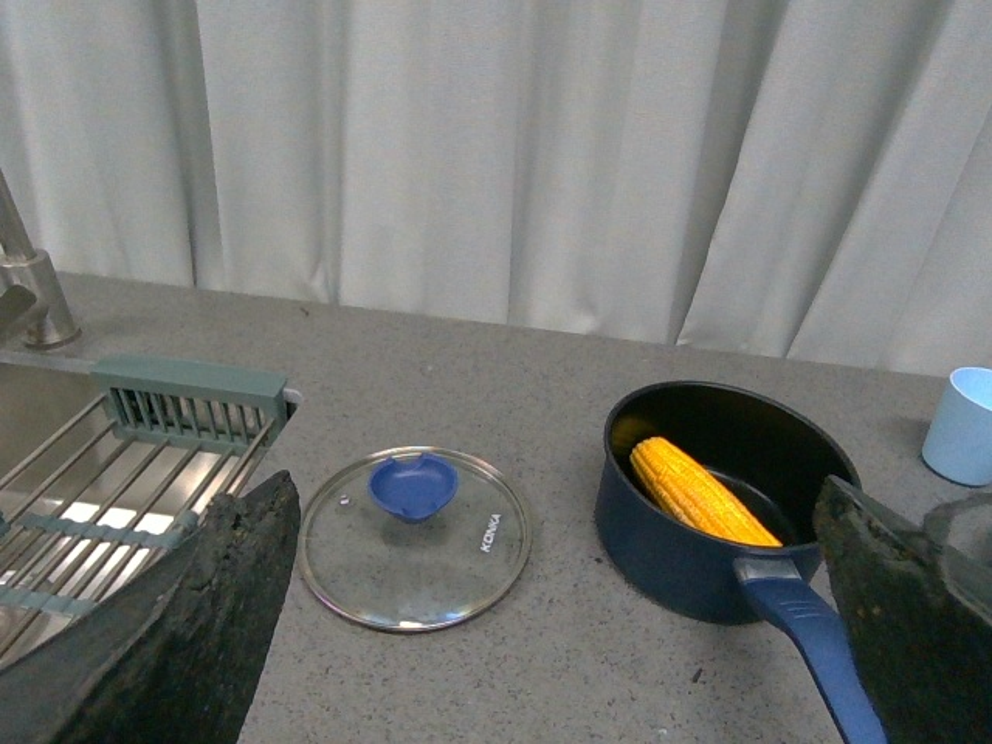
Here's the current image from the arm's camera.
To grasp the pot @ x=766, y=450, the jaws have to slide right.
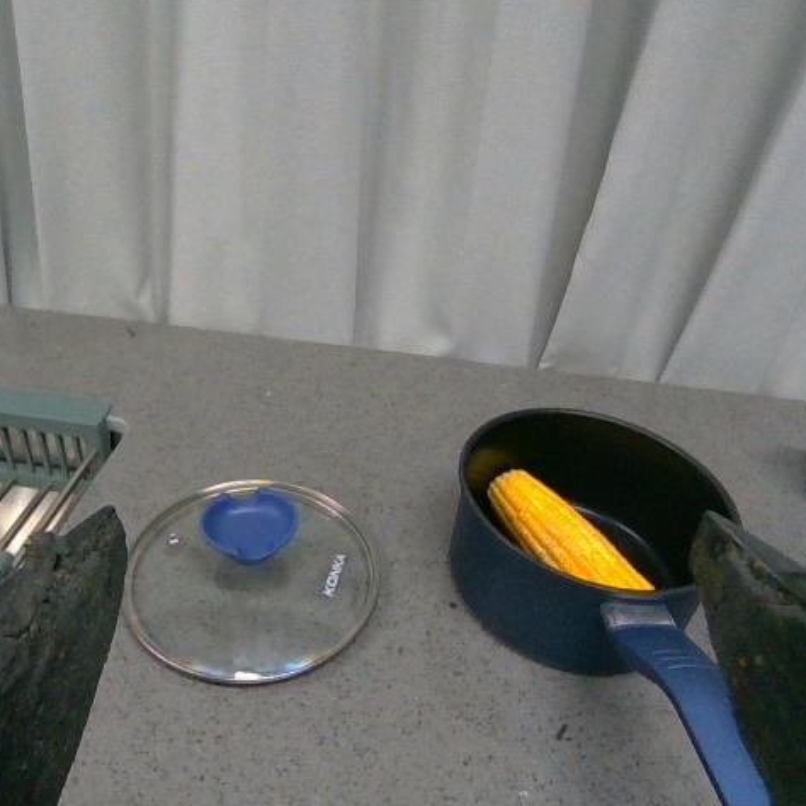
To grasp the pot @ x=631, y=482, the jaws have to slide right.
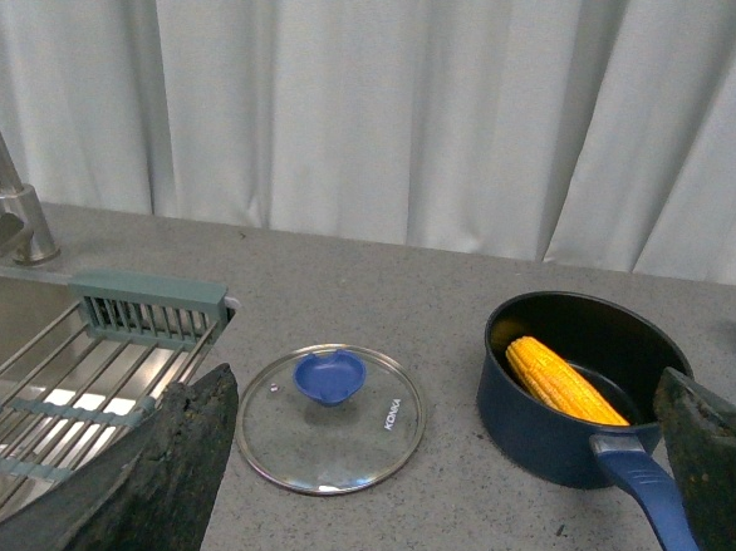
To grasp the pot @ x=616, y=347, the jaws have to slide right.
